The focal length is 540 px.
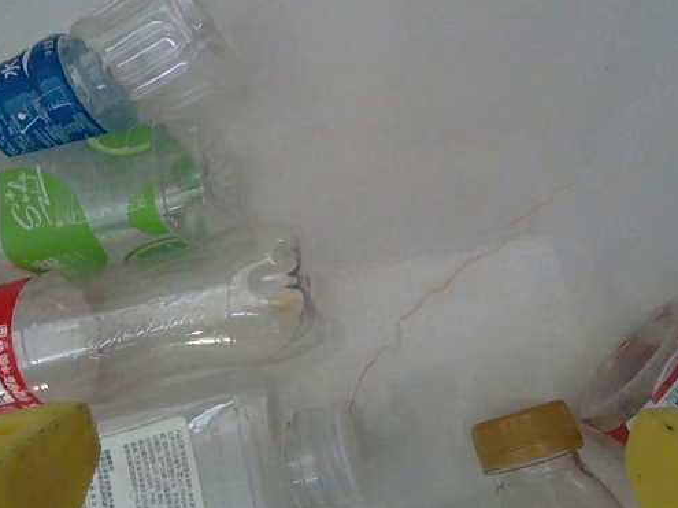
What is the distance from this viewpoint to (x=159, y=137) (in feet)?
0.776

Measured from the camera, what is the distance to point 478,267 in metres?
0.257

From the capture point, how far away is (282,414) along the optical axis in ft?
0.717

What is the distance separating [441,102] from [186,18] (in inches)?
5.20

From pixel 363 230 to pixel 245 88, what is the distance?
0.355 feet

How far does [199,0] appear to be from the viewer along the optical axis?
24.3 centimetres

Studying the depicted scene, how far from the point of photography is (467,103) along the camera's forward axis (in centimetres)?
27.9

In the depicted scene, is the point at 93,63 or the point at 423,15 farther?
the point at 423,15

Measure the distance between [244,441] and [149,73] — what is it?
16.8cm

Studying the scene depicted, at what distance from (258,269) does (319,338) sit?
5.3 centimetres

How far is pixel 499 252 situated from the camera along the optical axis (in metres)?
0.258

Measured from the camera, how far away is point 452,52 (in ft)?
0.944

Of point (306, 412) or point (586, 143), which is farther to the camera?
point (586, 143)

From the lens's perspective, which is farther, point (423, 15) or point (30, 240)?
point (423, 15)

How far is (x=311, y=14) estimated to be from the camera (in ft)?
1.006

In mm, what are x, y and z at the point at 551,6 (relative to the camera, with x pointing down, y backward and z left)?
(-136, -286, -116)

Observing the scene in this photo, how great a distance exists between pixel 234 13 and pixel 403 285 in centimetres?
19.1

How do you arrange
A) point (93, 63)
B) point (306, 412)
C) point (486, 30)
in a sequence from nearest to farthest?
1. point (306, 412)
2. point (93, 63)
3. point (486, 30)

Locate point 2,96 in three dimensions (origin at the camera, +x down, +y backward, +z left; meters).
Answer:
(-0.073, -0.248, 0.155)

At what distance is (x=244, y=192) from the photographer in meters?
0.281

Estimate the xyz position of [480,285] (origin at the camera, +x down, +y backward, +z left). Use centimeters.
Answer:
(1.5, -25.5, -6.7)

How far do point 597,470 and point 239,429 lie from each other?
14.9 cm

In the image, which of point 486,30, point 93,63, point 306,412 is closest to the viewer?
point 306,412
